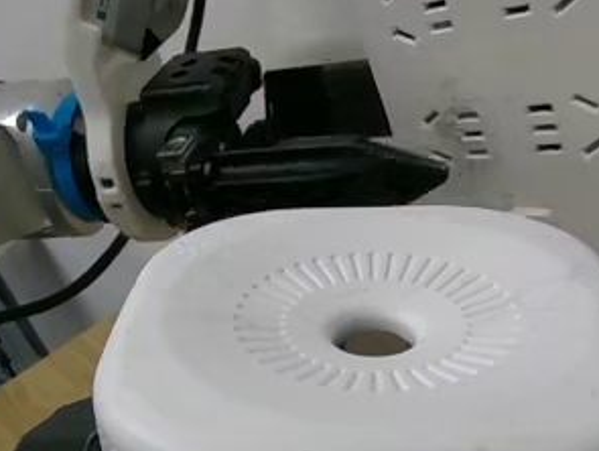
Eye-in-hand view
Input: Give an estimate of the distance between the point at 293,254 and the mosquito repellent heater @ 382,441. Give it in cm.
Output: 4.0 centimetres.
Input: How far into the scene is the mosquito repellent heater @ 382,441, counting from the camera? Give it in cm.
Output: 6.2 centimetres.
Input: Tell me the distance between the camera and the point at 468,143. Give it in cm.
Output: 28.0 centimetres.
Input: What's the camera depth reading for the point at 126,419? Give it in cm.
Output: 6.7 centimetres.
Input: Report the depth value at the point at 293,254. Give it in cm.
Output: 9.9 centimetres.
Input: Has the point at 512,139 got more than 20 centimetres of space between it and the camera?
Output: Yes.
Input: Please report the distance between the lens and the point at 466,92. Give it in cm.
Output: 26.9 centimetres.
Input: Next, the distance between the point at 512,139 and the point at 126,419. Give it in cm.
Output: 22.3 centimetres.
